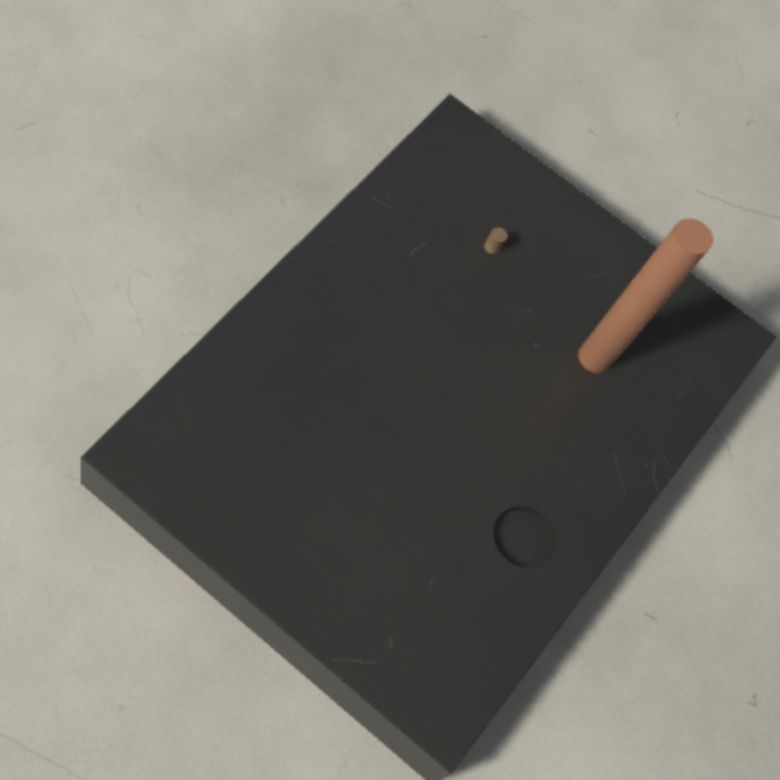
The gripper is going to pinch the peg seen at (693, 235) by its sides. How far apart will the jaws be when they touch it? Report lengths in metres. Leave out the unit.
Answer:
0.01
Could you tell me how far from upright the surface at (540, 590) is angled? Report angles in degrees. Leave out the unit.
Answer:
90
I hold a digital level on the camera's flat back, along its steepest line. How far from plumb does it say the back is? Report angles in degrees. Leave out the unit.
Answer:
62
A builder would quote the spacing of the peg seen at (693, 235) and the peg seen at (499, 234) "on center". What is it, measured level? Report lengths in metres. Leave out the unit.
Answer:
0.04
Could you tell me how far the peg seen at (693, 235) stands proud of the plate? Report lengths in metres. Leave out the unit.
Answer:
0.06
